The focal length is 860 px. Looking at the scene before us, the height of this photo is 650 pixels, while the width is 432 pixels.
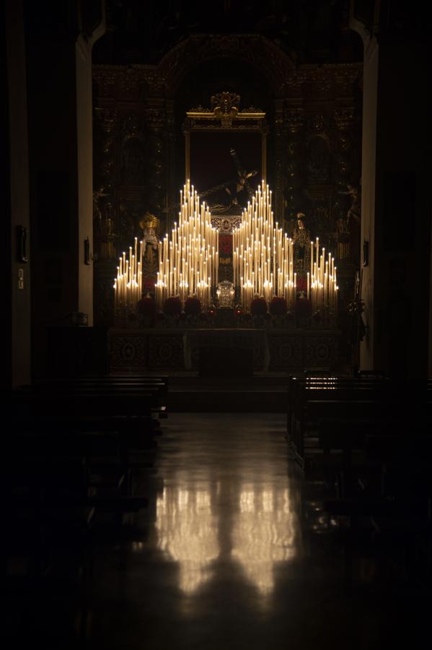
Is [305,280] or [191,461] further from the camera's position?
[305,280]

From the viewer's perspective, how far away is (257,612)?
3.82 m

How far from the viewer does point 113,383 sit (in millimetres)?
8695

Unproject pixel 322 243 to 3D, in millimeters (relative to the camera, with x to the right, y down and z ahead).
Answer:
(2344, -1810, 19000)

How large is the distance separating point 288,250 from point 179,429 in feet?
23.3

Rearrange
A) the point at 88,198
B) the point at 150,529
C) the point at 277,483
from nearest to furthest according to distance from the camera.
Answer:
the point at 150,529, the point at 277,483, the point at 88,198

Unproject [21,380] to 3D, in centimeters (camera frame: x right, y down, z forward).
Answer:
(-225, 65, 993)

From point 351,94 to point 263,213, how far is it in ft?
13.3

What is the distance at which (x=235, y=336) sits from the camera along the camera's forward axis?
576 inches

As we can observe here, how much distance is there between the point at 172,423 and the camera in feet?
34.9

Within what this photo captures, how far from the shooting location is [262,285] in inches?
648

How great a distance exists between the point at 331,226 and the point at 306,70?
137 inches

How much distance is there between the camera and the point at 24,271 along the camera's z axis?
33.3 ft

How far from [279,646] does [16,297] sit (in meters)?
7.04

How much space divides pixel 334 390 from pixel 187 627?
4394mm

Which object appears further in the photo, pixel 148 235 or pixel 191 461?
pixel 148 235

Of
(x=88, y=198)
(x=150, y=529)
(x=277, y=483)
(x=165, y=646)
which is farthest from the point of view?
(x=88, y=198)

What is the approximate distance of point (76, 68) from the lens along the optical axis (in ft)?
44.0

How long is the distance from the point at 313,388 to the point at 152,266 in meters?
11.1

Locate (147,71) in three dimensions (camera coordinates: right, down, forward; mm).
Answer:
(-1515, -5588, 19000)

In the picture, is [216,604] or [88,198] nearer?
[216,604]

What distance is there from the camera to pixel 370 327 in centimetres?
1346

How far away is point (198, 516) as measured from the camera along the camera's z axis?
5.73 m
